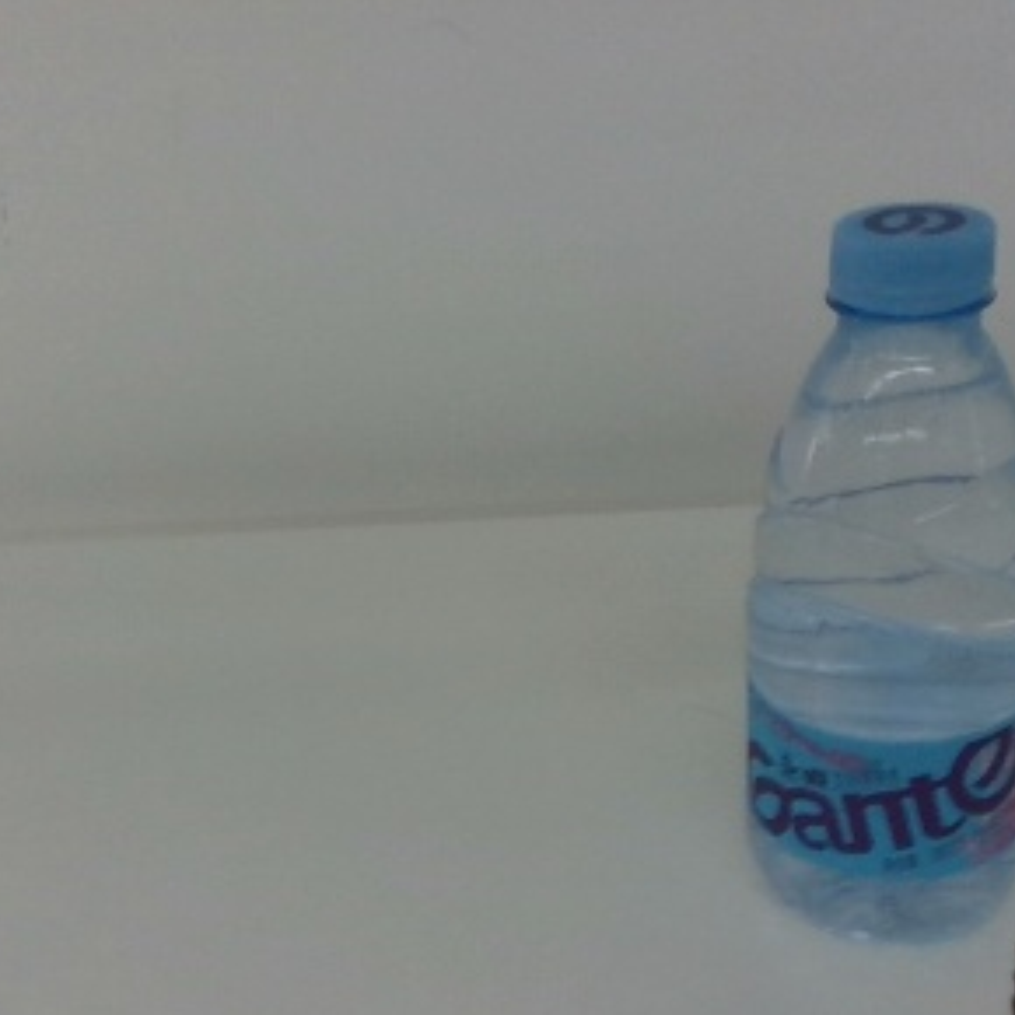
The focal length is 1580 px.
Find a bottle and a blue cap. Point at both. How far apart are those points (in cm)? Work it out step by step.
Bottle: at (904, 519), depth ≈ 32.6 cm
Blue cap: at (911, 250), depth ≈ 30.7 cm
Gap in the image plane ≈ 5.1 cm
Depth gap = 32.6 - 30.7 = 1.9 cm
Total distance = √(gap in the image plane² + depth gap²) = √(5.1² + 1.9²) = 5.4 cm
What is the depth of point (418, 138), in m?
0.60
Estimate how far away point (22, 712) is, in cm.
51.1
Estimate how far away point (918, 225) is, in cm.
31.3
